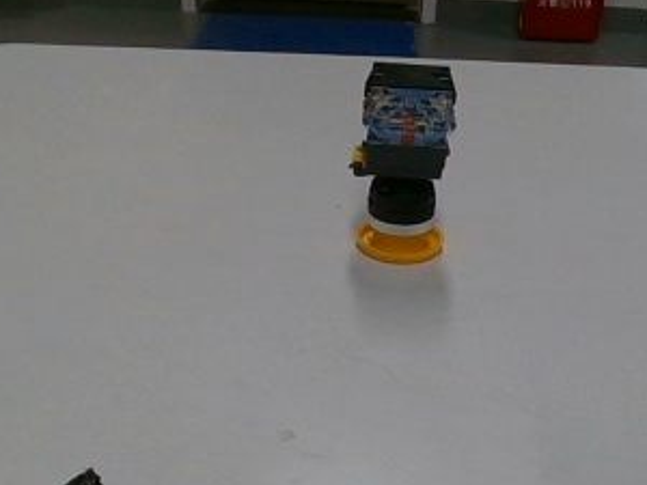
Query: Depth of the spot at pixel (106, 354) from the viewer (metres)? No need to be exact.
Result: Roughly 0.32 m.
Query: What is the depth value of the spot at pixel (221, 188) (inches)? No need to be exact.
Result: The spot at pixel (221, 188) sits about 18 in away.
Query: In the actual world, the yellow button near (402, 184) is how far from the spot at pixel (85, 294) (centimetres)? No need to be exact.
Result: The distance is about 14 cm.
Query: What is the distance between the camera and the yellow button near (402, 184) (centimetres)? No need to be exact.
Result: Close to 37 cm.
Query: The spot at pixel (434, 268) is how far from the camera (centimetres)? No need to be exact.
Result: Approximately 37 cm.
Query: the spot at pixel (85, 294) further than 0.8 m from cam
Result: No.
